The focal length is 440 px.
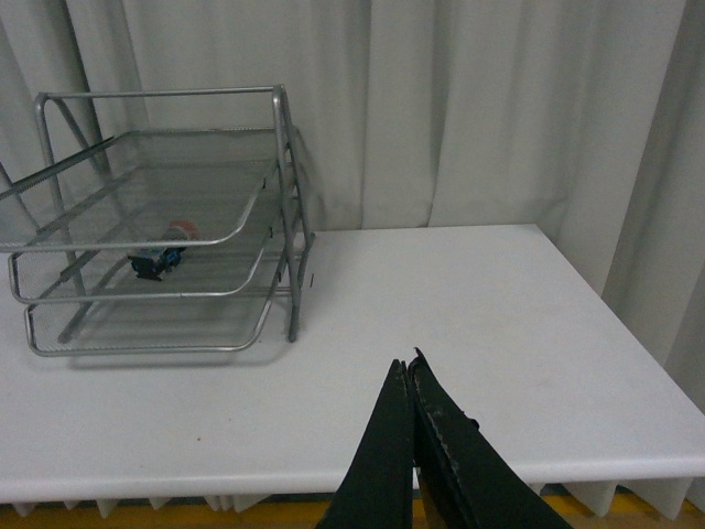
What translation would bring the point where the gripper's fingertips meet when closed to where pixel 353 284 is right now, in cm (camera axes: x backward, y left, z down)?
(-51.2, 0.8, -0.2)

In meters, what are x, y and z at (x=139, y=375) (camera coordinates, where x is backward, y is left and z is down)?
(-0.472, 0.232, 0.114)

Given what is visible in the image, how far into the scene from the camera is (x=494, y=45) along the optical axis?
59.8 centimetres

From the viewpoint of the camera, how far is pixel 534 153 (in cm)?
67.8

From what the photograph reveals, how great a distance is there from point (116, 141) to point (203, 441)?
45.7 cm

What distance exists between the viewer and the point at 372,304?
22.51 inches

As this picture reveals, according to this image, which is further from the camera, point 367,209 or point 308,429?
point 367,209

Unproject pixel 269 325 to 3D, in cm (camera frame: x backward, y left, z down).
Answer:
(-54.0, 10.3, 6.9)

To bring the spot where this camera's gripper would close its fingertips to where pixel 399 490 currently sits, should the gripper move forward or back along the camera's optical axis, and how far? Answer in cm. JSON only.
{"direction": "back", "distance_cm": 3.6}

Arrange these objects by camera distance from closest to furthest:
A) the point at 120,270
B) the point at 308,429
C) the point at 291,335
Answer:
the point at 308,429 → the point at 291,335 → the point at 120,270

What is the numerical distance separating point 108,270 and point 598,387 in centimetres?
62.3

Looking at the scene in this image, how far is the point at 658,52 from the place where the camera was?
1.846 ft

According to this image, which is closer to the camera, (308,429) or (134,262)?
(308,429)

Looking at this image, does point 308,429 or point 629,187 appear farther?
point 629,187

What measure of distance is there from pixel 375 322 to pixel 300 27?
40.5 centimetres

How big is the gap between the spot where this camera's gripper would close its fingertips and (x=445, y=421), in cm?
2.6

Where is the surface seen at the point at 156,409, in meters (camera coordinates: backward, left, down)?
(-0.431, 0.194, 0.138)

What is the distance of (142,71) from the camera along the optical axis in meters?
0.614

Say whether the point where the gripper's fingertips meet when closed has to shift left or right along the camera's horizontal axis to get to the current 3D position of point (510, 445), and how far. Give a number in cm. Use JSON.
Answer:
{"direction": "right", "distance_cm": 13.1}

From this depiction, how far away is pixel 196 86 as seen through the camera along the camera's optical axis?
0.626 meters

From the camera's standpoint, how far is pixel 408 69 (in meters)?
0.613

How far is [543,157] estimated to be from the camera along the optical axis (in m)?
0.687

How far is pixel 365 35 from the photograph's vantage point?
1.951ft

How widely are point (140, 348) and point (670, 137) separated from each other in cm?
77.6

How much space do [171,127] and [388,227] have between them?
376 millimetres

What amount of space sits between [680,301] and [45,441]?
33.78 inches

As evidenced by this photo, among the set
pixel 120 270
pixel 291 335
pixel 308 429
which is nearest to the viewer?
pixel 308 429
